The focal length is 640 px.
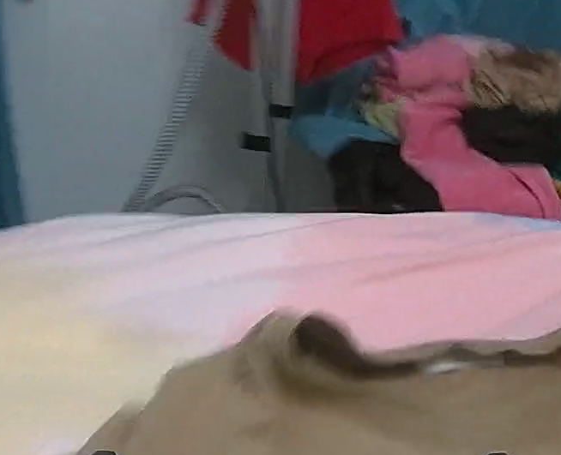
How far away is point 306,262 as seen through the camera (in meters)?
0.374

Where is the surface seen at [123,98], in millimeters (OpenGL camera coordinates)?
(-370, 313, -1475)

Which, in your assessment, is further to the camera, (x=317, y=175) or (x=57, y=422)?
(x=317, y=175)

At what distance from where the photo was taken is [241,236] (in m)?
0.393

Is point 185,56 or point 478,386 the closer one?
point 478,386

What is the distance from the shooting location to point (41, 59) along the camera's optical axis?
4.660ft

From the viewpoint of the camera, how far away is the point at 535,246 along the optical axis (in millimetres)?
411

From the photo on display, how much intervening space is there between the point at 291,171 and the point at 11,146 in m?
0.697

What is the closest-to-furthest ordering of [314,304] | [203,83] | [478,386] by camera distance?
[478,386] < [314,304] < [203,83]

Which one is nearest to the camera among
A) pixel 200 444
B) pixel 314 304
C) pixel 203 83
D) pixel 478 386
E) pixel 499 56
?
pixel 200 444

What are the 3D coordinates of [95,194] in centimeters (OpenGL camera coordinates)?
(-46.1, 8.8, -156.0)

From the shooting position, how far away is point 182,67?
4.763ft

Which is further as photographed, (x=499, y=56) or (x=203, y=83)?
(x=203, y=83)

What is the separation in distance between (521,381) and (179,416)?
16.4 cm

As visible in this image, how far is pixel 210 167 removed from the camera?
153.8cm

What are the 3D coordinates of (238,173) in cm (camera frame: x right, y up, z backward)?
(-10.3, 13.2, -155.2)

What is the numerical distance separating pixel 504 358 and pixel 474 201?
30.23 inches

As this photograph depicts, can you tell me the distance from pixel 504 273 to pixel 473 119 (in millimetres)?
823

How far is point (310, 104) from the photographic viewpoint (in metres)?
1.296

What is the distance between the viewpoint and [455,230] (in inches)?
16.33

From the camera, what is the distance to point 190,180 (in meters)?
1.545

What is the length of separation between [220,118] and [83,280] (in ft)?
3.850

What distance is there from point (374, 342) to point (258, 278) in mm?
77
